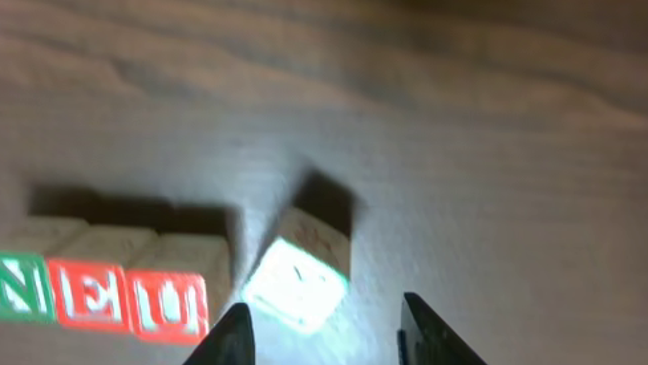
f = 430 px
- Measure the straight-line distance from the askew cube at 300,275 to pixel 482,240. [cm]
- 7.8 cm
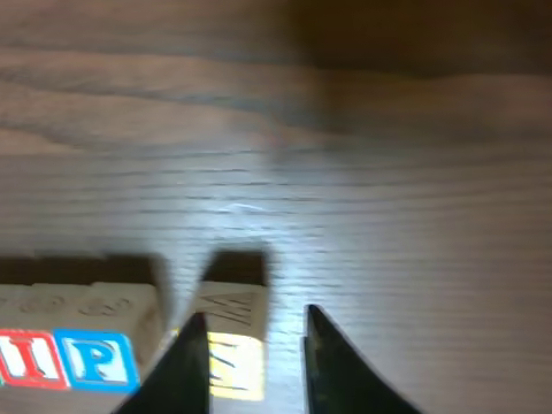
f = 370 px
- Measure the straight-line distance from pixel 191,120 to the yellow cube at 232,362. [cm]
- 8.6 cm
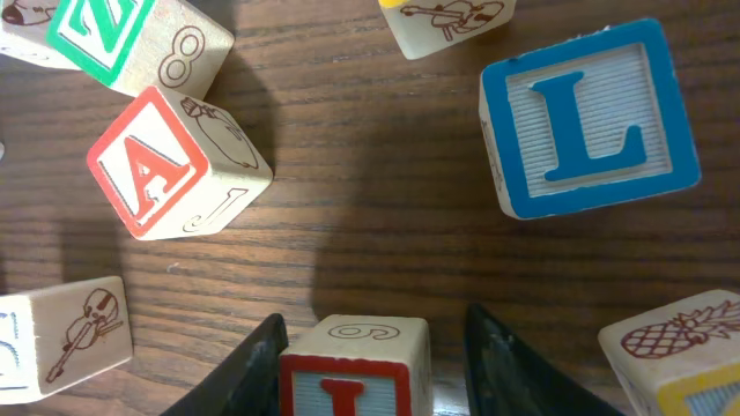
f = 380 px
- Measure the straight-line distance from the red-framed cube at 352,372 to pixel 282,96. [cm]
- 8.2 cm
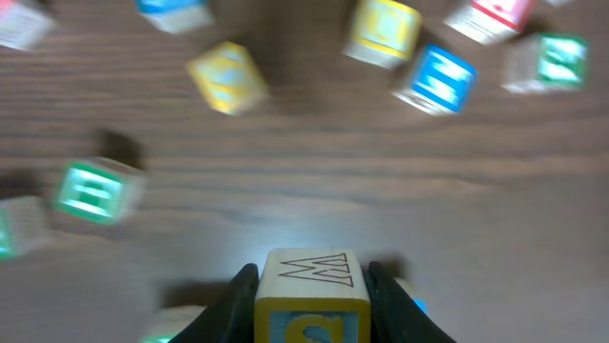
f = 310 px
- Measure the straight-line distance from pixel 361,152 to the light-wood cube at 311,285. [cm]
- 15.3 cm
